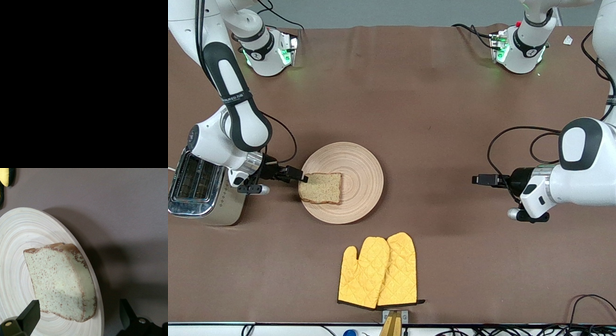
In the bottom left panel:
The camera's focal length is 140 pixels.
I'd like the distance from the camera to the toast near (60,282).
Answer:
7.2 inches.
To center the gripper on the toast near (60,282), go left or right?
Answer:
Left.
Report fingertip-to-plate near (7,273) range.
Answer:
8.4 inches.
In the wrist-mounted camera's picture, how far above or below the tool's aim does the toast near (60,282) appear?
Answer:
0.7 inches up.
